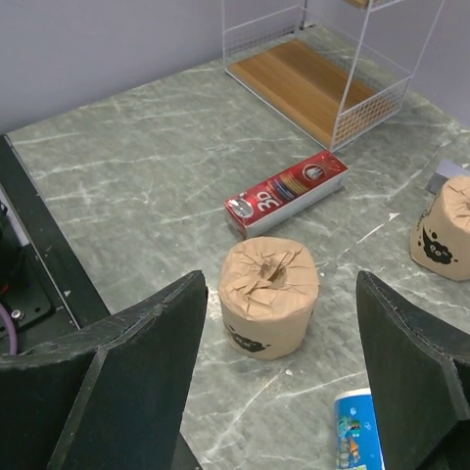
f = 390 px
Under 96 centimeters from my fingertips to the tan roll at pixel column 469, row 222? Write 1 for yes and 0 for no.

1

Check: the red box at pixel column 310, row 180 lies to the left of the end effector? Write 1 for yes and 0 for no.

0

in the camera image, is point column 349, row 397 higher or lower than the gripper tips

Lower.

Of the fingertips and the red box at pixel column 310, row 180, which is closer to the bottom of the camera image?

The fingertips.

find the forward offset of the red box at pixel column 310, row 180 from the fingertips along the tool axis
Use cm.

Approx. 35.3 centimeters.

